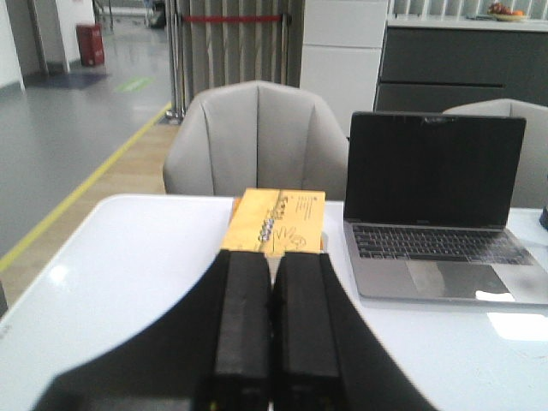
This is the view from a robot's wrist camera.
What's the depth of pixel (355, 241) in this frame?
72.5cm.

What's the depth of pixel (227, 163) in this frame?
111.9cm.

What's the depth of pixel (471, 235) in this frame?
75.8cm.

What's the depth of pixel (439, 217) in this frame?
78.4cm.

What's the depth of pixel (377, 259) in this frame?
68.0cm.

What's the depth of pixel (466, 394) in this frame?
47.3cm.

